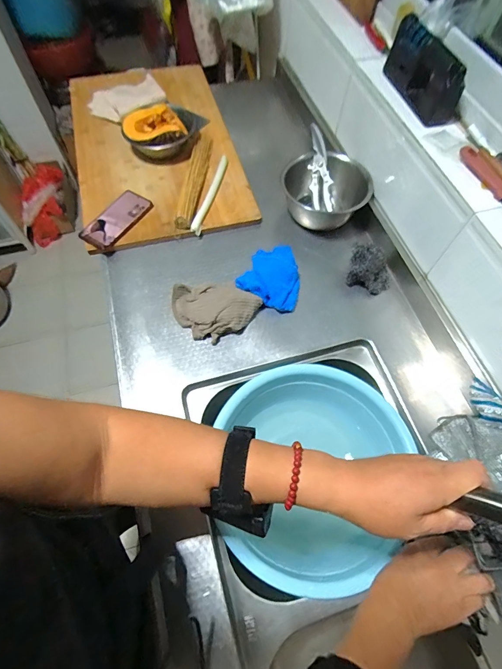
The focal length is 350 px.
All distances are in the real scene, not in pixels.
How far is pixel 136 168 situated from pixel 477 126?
2.267 ft

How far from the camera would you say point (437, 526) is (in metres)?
0.29

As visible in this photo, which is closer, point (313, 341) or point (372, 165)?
point (313, 341)

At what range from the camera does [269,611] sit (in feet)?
1.59

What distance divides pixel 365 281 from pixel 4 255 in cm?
165.2

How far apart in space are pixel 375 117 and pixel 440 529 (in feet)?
2.67

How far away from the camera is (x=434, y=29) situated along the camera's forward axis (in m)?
0.62

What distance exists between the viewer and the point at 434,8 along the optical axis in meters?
0.61

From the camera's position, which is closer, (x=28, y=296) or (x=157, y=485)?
(x=157, y=485)

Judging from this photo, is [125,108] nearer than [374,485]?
No

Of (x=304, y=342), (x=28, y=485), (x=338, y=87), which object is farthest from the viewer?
(x=338, y=87)

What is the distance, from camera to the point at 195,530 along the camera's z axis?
0.51 metres

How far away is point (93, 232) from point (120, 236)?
0.05m

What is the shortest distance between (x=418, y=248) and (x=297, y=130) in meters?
0.55

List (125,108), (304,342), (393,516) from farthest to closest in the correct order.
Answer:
(125,108), (304,342), (393,516)

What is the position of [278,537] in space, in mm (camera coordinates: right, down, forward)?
(46, 336, 576)

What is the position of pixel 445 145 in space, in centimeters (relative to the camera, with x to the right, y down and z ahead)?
(33.0, -32.1, 59.4)

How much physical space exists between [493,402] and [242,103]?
1.12 m

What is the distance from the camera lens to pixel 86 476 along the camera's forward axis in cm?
27.6

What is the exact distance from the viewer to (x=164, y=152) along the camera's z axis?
83.7 centimetres

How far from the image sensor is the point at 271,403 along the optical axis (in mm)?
673

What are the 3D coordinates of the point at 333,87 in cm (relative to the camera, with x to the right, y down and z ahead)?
(20.0, -59.6, 84.6)

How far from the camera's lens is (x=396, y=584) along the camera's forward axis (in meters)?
0.40
